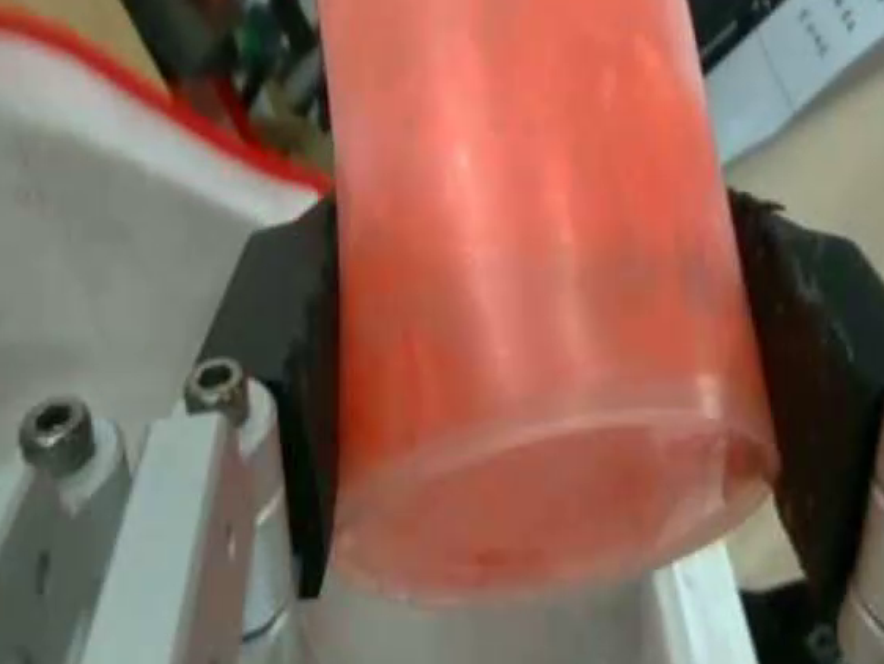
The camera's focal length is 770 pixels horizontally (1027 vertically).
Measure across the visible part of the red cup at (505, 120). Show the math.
Actual span ≈ 5.6 cm
Edges: (333, 133), (705, 105)
Apparent span = sqrt((705 - 333)^2 + (133 - 105)^2) = 373 px
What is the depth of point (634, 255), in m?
0.10
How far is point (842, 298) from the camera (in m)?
0.10
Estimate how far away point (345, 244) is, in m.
0.11
